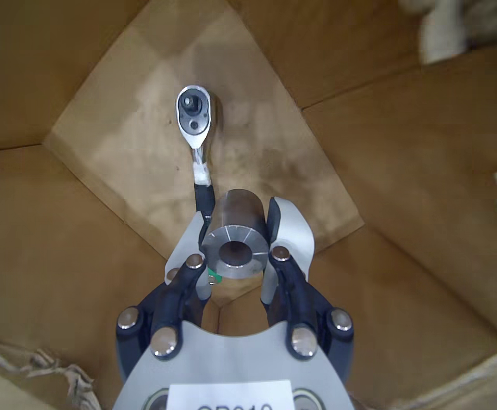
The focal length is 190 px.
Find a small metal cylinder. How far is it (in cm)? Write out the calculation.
Position in the image: (235, 247)
Edge pixels: (205, 233), (267, 233)
Apparent size = 267 − 205 = 62 px
Actual size ≈ 3.0 cm
Distance from the camera = focal length × actual size / apparent size = 190 × 3.0 / 62 = 9.2 cm
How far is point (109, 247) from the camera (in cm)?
17.7
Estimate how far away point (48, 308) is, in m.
0.12
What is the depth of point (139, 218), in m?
0.21
